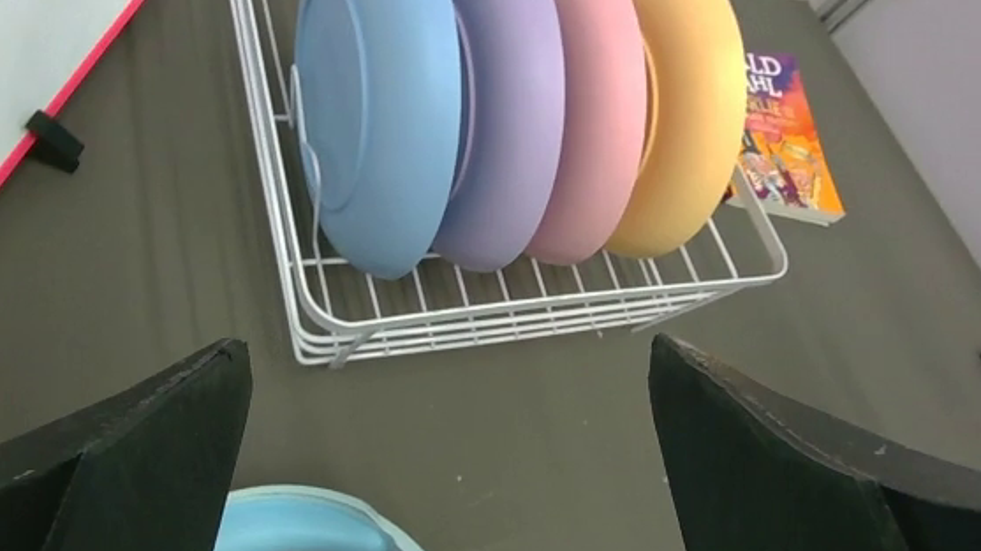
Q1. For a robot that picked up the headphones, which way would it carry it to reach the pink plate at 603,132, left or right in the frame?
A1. right

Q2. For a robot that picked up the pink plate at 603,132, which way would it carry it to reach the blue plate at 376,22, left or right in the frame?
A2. left

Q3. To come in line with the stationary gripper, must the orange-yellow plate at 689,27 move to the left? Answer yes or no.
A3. yes

